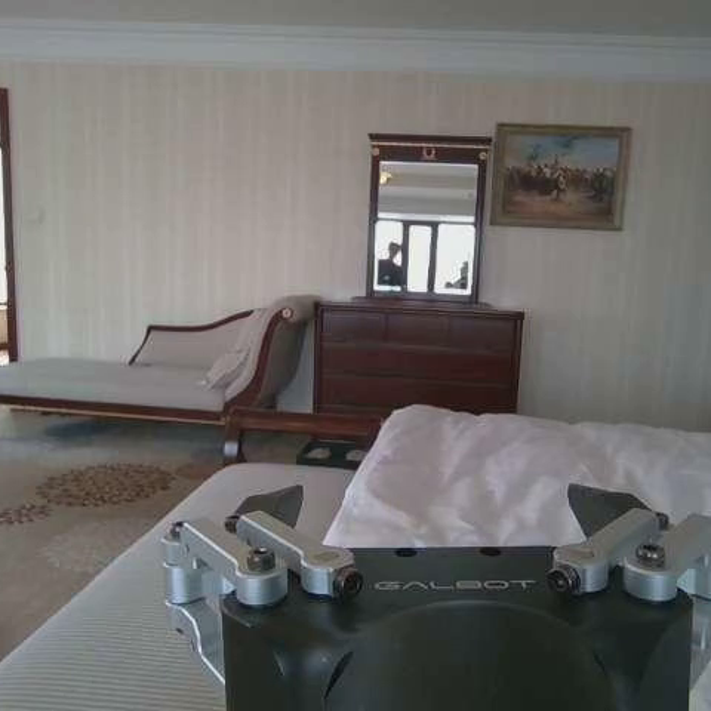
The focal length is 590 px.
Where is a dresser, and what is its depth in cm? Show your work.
Position in the image: (388, 354)
Endpoints: (316, 355), (519, 360)
Size in the image = √((519 - 316)² + (360 - 355)²) = 203 px
Real size ≈ 111.9 cm
Depth = focal length · real size / size in the image = 590 · 111.9 / 203 = 325.2 cm
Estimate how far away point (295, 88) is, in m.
3.518
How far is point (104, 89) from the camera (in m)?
3.556
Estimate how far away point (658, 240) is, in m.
3.547
